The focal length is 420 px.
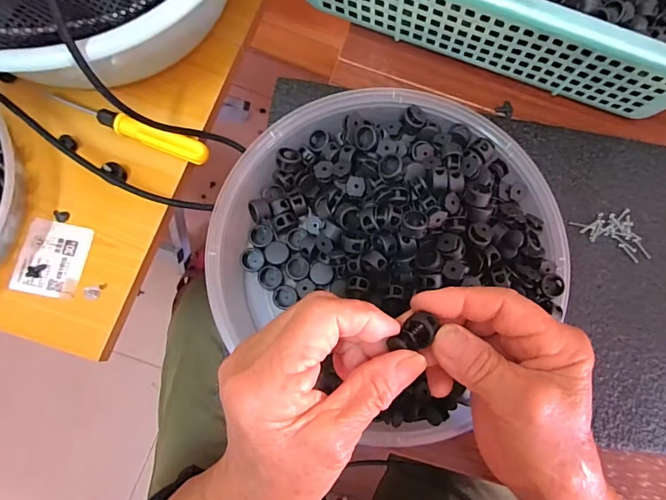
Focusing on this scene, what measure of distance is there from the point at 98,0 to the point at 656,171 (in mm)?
435

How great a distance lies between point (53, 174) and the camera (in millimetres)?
388

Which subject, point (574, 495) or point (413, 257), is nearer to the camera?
point (574, 495)

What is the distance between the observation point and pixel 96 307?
36.1cm

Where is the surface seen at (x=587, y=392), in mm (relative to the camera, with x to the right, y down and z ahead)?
(124, 69, 183)

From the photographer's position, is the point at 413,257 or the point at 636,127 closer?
the point at 413,257

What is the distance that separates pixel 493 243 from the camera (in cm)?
27.1

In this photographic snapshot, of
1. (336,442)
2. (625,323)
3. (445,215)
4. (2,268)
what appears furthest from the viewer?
(2,268)

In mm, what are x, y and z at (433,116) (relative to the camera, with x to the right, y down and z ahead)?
(74, -95, 303)

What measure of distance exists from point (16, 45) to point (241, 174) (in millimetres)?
156

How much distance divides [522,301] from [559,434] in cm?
6.4

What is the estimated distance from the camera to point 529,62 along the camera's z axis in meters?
0.319

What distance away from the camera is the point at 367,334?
18.7 centimetres

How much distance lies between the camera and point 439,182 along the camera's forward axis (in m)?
0.270

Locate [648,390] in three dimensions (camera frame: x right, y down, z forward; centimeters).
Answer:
(24.0, 10.6, 27.8)

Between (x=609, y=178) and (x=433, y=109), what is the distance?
0.160m

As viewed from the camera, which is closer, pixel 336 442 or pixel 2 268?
pixel 336 442

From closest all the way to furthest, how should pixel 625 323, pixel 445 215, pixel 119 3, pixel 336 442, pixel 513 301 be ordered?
pixel 336 442 → pixel 513 301 → pixel 445 215 → pixel 625 323 → pixel 119 3

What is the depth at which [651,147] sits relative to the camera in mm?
326

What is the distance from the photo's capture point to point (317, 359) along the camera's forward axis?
0.553ft

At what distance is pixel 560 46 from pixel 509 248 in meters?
0.149

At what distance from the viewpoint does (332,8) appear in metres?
0.353

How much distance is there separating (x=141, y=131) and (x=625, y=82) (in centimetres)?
37.9
